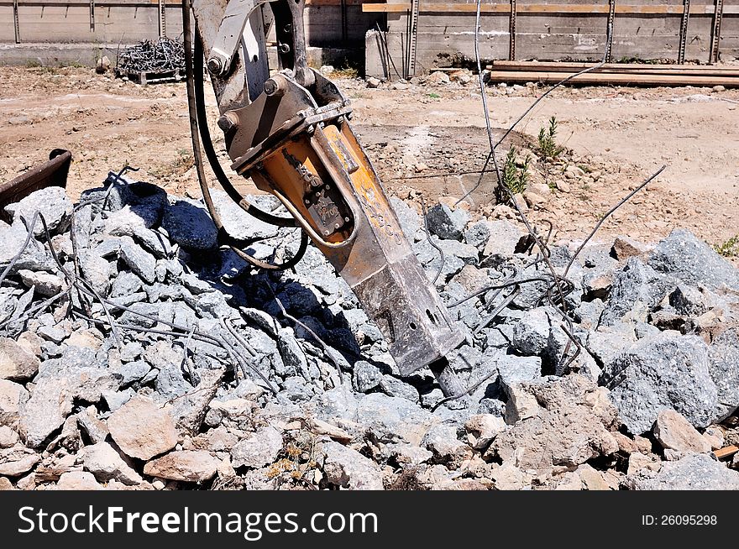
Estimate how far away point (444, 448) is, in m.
3.75
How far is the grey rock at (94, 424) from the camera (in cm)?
375.0
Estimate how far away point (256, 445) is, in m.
3.66
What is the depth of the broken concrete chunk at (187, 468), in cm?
350.2
